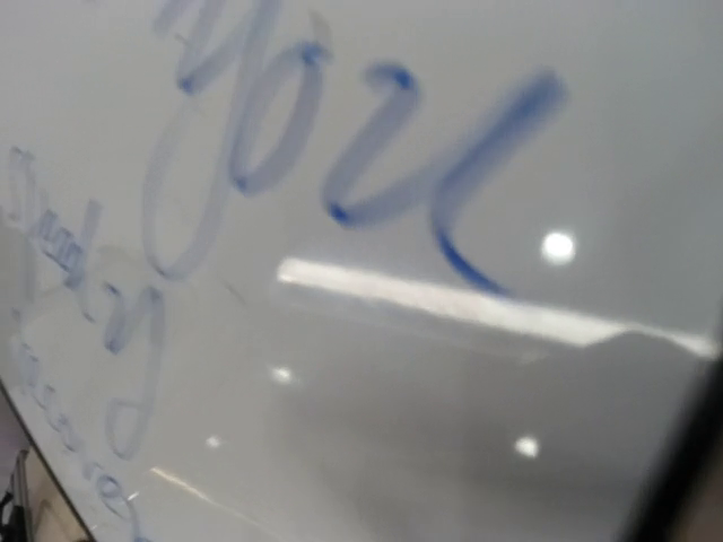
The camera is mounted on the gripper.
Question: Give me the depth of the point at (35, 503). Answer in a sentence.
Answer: That's 61.3 cm.

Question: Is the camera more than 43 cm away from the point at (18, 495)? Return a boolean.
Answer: True

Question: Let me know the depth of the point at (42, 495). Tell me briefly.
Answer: 59.8 cm, roughly.

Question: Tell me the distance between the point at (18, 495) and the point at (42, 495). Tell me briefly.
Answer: About 9.6 cm apart.

